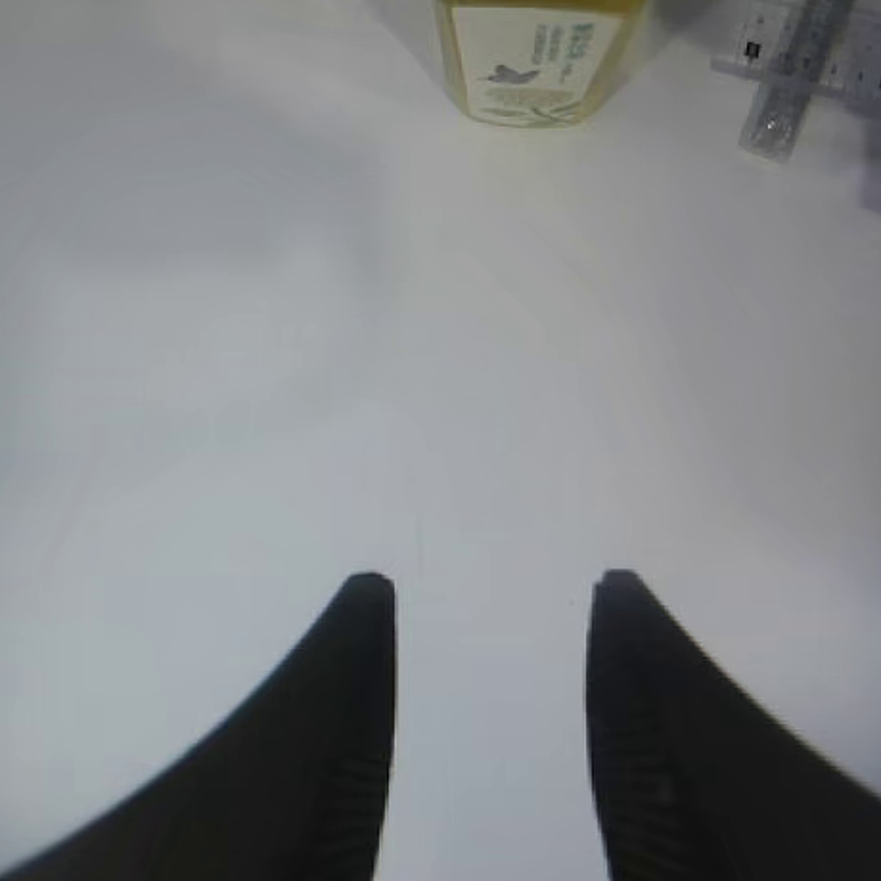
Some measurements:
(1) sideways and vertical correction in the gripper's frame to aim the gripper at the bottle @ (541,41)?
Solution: It's 15 millimetres right and 69 millimetres up.
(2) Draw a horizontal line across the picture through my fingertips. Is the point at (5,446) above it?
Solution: Yes.
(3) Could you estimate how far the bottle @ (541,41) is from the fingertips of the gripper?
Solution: 189 millimetres in a straight line.
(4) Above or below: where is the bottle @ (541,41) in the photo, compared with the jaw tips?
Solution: In the photo, the bottle @ (541,41) is above the jaw tips.
